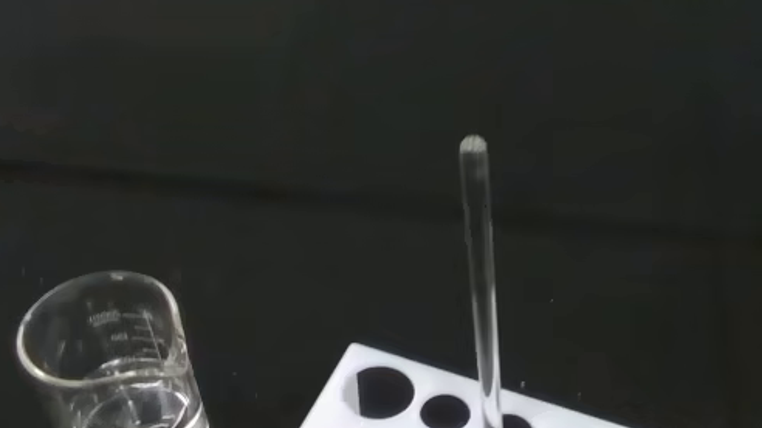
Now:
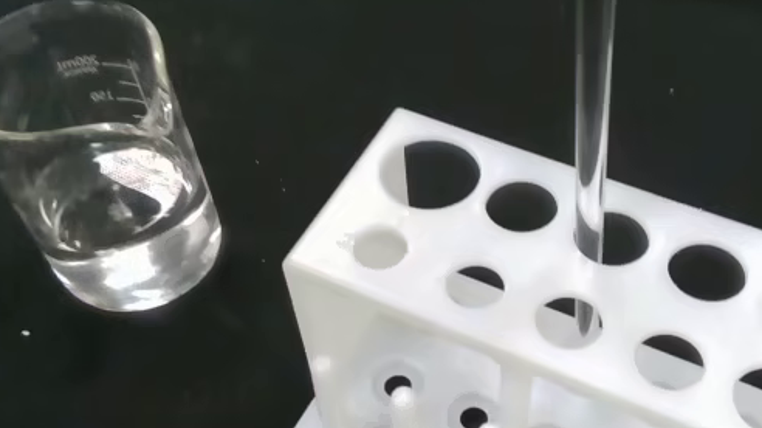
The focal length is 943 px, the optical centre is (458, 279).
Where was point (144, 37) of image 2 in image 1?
[163, 300]
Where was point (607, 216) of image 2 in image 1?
[505, 417]
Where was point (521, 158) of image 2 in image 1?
[442, 377]
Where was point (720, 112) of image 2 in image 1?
[590, 314]
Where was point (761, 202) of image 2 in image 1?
[624, 385]
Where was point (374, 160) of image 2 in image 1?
[337, 384]
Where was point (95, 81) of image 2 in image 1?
[116, 327]
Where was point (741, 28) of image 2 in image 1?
[602, 247]
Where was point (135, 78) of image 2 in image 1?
[148, 324]
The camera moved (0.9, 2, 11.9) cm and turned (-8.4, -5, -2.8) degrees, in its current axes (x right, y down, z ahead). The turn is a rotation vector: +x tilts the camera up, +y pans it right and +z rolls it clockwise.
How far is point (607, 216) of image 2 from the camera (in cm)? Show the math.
Match in image 1: (505, 417)
Lens distortion: small
Corrected for the turn = (505, 417) rotated by (8.4, 5, 2.8) degrees = (584, 282)
Shift in y = 282 − 216 = 66 px
Pixels from centre = 282 − 279 = 3 px
Depth = (focal length × move down − pixels from centre × move ahead) / shift = (943 × 2 − 3 × 11.9) / 66 = (1886 − 35.7) / 66 = 1850.3 / 66 = 28.0 cm
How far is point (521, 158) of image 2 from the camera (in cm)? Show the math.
Match in image 1: (442, 377)
Lens distortion: small
Corrected for the turn = (442, 377) rotated by (8.4, 5, 2.8) degrees = (523, 240)
Shift in y = 240 − 158 = 82 px
Pixels from centre = 240 − 279 = -39 px
Depth = (focal length × move down − pixels from centre × move ahead) / shift = (943 × 2 − (-39) × 11.9) / 82 = (1886 − (-464.1)) / 82 = 2350.1 / 82 = 28.7 cm
